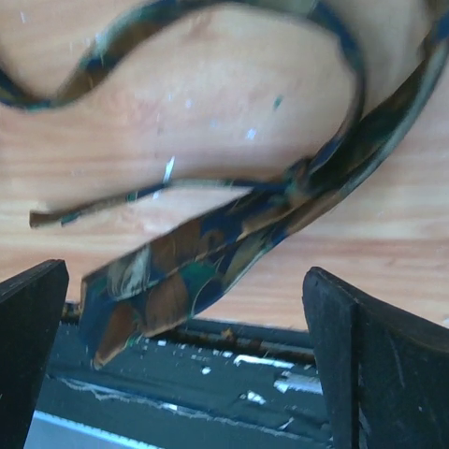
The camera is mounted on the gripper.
- remaining end effector advance to the woven necktie at (145, 292): 6.5 cm
- required lateral move for the woven necktie at (145, 292): left
